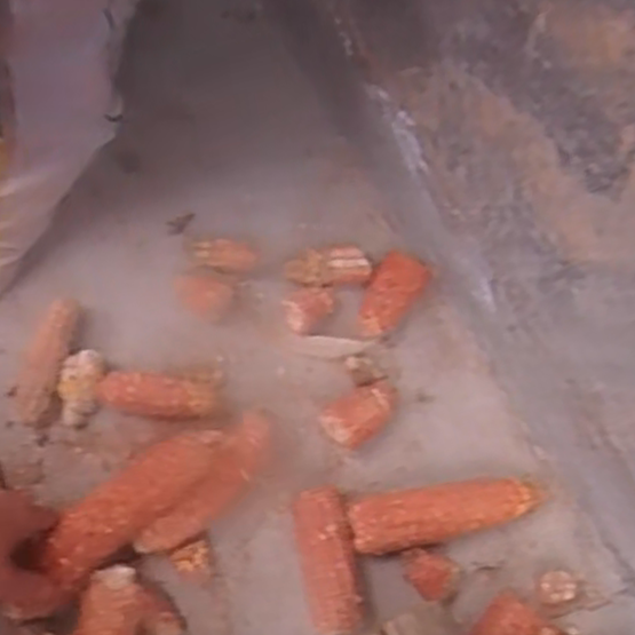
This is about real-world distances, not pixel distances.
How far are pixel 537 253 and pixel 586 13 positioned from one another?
0.521ft

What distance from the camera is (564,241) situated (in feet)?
1.559

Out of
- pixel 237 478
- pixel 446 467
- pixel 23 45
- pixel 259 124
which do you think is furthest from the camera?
pixel 259 124

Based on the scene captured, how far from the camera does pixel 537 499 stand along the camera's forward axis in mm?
584

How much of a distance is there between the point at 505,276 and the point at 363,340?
0.381 feet

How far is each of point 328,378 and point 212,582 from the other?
0.168 metres

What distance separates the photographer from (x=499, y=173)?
0.510 m

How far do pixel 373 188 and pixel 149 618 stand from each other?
0.355 meters

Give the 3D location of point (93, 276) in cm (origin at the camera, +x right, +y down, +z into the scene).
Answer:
(-16.9, -3.1, 62.8)

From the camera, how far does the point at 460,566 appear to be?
0.578m

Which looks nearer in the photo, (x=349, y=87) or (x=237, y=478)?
(x=237, y=478)

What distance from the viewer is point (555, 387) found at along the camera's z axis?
0.558 meters

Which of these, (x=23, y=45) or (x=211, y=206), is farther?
(x=211, y=206)

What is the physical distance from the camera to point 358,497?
1.920 feet

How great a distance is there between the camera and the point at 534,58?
1.411 feet

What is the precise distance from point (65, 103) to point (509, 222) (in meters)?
0.288

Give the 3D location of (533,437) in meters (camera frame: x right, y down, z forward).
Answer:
(0.157, 0.088, 0.613)

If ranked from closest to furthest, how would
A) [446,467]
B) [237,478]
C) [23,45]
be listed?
[23,45]
[237,478]
[446,467]

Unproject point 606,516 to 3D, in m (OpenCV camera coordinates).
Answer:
(0.196, 0.135, 0.569)

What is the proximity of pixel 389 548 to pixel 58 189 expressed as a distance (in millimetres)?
338

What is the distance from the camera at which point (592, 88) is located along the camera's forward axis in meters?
0.401

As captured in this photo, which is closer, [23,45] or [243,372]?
[23,45]

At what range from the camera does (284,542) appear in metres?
0.577
